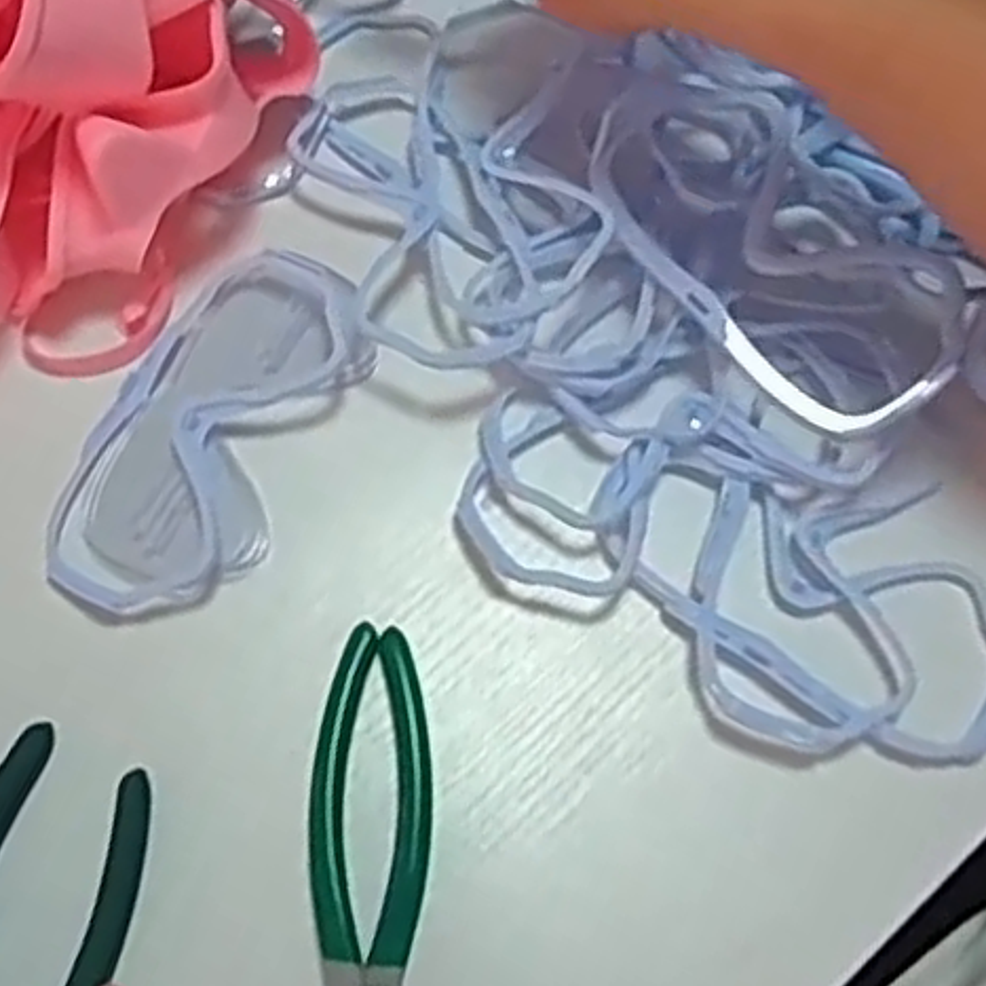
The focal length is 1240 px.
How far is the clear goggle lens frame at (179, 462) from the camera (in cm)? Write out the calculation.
Edges: (308, 258), (106, 622)
Actual size ≈ 15.4 cm
Size in the image = sqrt((308 - 106)^2 + (622 - 258)^2) = 416 px
Depth = focal length * actual size / size in the image = 1240 * 15.4 / 416 = 45.9 cm
